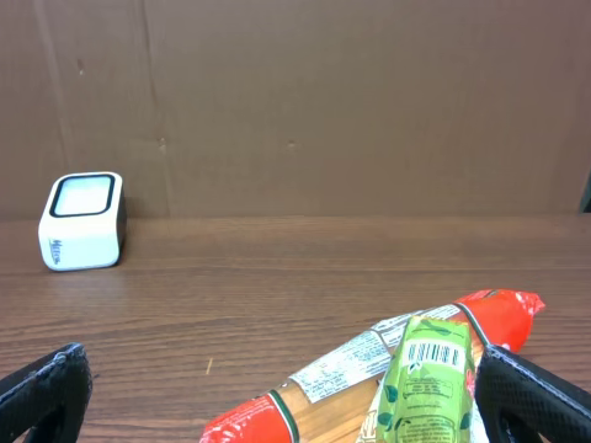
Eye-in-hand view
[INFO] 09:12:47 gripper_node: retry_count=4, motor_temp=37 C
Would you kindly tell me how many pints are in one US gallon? Eight pints
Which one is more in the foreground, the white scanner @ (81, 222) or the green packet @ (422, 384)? The green packet
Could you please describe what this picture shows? A gripper's dark fingers reach toward a green packet and a red and orange package on a brown wood-grain surface, with a small white box-shaped device further back.
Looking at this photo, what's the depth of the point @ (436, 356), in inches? Around 9.4 inches
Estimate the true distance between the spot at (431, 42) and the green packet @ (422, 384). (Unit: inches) Around 19.2 inches
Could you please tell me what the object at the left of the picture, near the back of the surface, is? A small white box-shaped device
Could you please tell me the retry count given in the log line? The retry count is 4.
